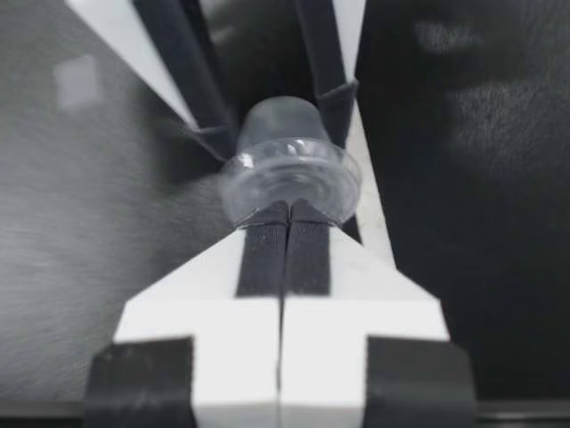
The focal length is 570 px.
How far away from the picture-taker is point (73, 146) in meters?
0.237

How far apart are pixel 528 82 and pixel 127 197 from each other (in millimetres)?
154

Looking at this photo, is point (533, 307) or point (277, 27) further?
point (277, 27)

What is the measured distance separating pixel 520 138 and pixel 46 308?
0.189m

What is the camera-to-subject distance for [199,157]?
0.727 feet

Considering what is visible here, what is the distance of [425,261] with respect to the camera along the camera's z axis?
0.191 metres

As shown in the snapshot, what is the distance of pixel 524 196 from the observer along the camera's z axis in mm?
187

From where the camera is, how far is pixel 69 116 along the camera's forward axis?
0.788ft

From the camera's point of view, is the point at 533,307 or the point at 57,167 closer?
the point at 533,307

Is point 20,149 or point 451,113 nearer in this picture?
point 451,113

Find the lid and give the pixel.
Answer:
(289,183)

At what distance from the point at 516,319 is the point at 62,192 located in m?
0.179

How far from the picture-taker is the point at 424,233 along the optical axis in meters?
0.193

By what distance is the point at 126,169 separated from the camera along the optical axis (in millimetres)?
229

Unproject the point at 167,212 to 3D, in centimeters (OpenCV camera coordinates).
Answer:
(-4.4, -0.4, 22.1)

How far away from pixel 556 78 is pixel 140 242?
16.1 centimetres

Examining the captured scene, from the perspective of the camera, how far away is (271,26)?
223 mm

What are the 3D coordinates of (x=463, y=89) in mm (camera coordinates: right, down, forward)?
(64, -47, 199)
